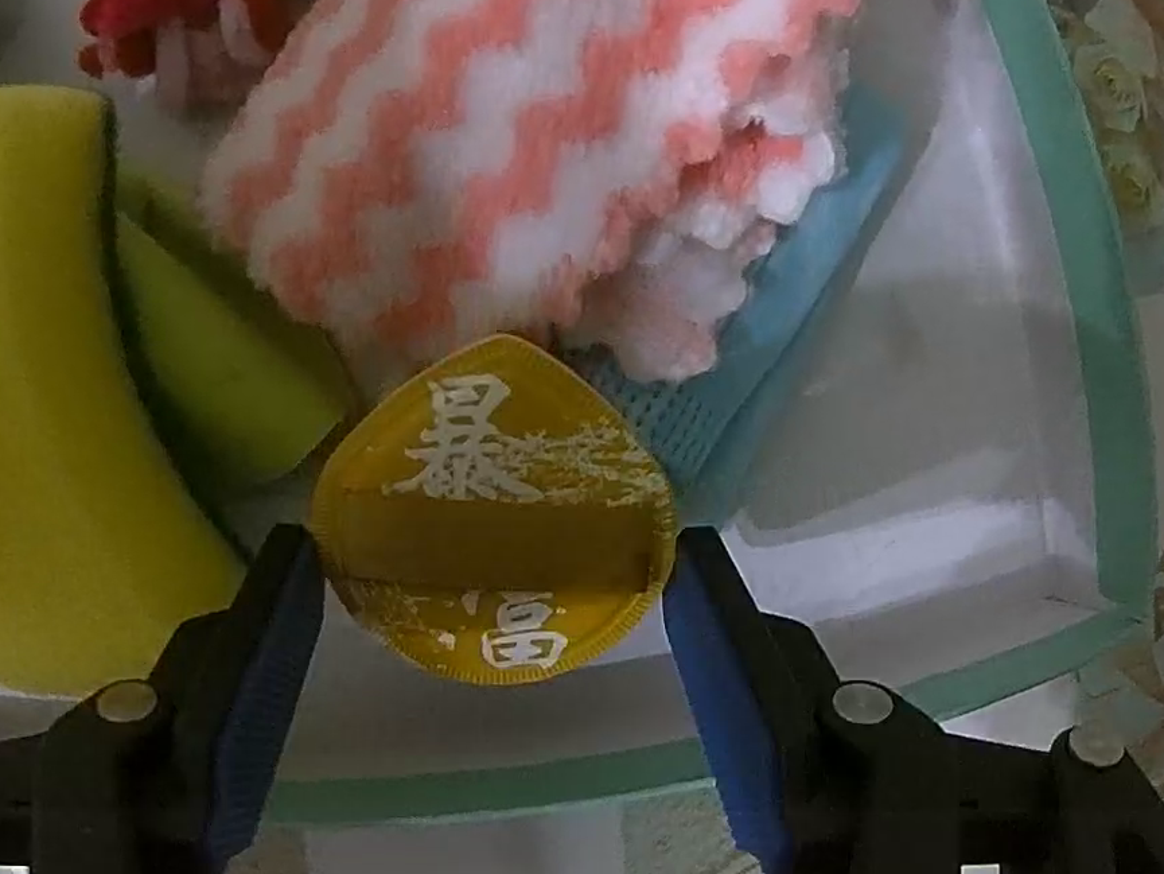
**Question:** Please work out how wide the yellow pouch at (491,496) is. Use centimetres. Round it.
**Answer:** about 5 cm

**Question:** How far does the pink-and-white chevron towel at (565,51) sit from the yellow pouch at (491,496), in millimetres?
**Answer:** about 59 mm

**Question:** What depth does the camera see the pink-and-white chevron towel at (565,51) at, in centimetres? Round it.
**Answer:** about 10 cm

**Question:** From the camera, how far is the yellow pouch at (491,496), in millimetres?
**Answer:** about 109 mm

